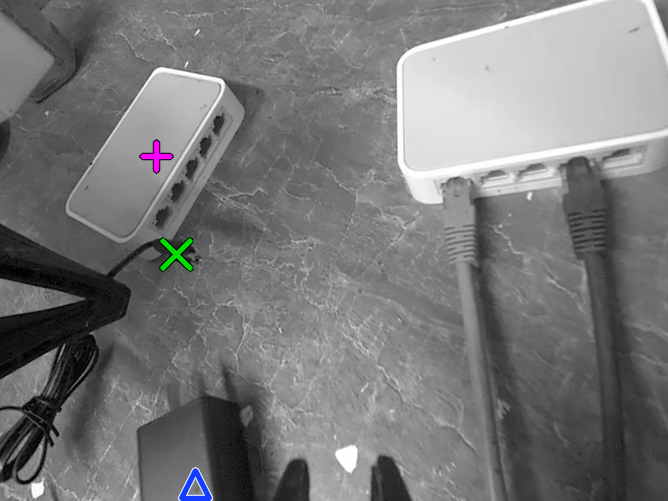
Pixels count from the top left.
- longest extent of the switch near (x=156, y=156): 104mm
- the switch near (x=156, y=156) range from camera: 255mm
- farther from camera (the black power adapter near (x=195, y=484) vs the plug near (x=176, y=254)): the plug
